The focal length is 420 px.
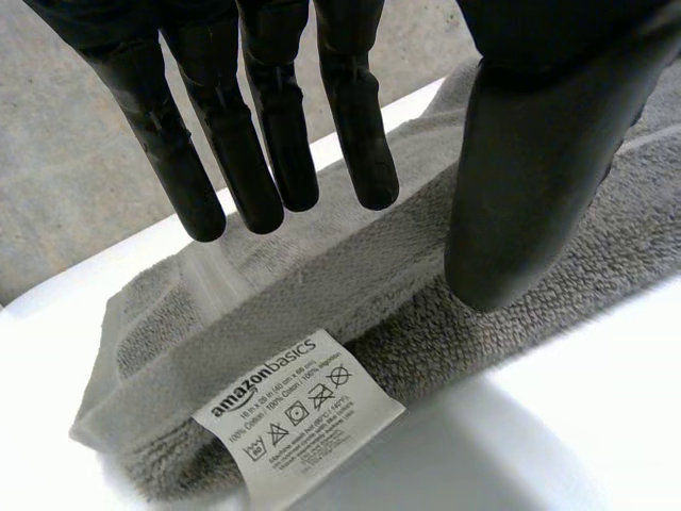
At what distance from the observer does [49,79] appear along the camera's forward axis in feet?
1.666

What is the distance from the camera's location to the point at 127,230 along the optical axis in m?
0.592

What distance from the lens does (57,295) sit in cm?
49.3

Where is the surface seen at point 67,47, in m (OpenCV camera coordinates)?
(-0.334, -0.259, 0.505)

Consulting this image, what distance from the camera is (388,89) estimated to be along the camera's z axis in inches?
25.94

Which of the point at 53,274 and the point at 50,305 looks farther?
the point at 53,274

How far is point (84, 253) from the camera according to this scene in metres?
0.582

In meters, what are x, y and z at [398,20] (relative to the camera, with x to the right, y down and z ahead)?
(0.086, -0.362, 0.629)

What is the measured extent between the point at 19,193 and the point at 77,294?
18.2 centimetres

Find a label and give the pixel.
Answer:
(299, 409)

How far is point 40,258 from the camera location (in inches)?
22.30

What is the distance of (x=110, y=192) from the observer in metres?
0.570

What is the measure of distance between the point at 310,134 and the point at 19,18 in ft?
1.218

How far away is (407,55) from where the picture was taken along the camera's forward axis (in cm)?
65.1

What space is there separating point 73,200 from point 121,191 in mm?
61

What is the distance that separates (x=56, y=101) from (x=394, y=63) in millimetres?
470
